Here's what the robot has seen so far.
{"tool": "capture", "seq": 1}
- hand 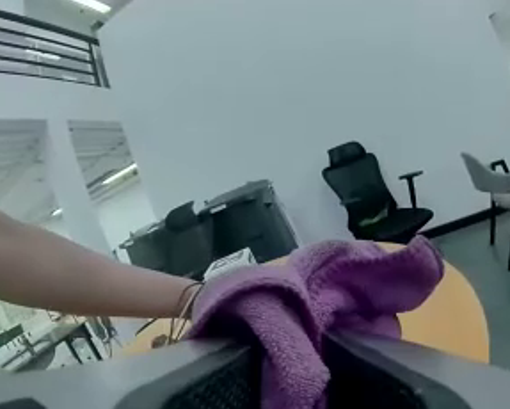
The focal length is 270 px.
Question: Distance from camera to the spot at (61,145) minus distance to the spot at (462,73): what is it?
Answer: Roughly 0.5 meters farther from the camera.

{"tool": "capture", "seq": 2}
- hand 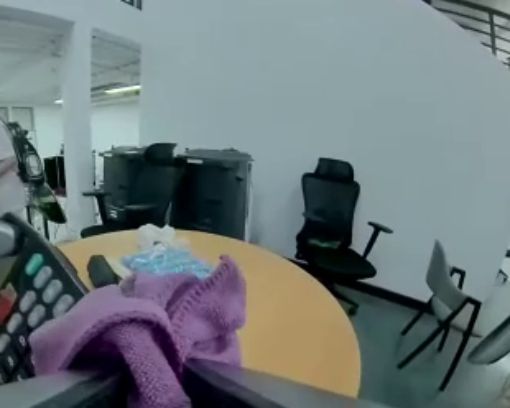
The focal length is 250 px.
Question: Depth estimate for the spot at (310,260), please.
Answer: Its depth is about 1.8 meters.

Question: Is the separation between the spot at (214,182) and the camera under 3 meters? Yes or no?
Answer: Yes.

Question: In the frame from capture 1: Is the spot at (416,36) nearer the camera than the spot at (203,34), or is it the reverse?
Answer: That's the spot at (416,36).

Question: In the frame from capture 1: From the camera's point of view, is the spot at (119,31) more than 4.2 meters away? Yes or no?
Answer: No.

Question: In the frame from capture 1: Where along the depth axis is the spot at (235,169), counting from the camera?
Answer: About 2.6 meters from the camera.

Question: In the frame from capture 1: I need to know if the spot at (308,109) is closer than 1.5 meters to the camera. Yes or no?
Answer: No.

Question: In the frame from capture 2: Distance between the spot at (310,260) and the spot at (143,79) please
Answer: They're about 2.6 meters apart.

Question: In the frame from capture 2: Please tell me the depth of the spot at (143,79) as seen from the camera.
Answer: Close to 2.6 meters.

